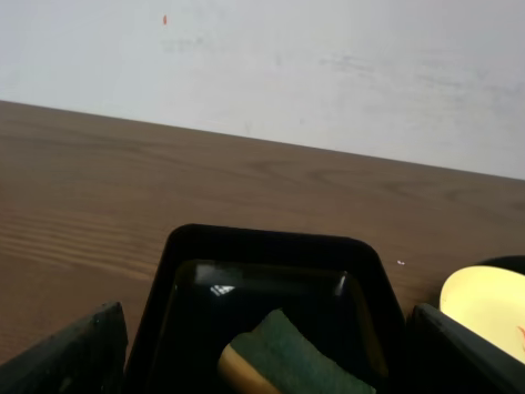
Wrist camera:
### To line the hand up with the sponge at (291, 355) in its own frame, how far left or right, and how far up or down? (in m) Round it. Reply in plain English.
Go 0.02 meters right and 0.13 meters down.

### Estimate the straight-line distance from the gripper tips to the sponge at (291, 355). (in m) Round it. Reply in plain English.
0.16 meters from the fingertips.

